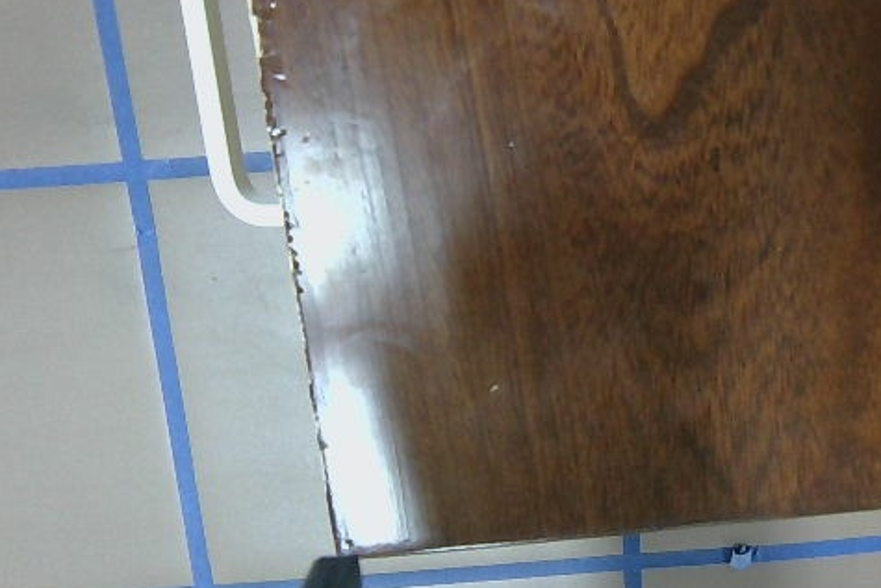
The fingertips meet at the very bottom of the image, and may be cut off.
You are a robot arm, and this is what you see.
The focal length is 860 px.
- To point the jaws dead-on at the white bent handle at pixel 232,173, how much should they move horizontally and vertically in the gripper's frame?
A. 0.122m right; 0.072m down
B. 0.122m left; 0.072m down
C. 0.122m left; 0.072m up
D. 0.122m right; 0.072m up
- C
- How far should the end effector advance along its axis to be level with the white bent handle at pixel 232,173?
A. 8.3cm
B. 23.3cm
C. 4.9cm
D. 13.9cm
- D
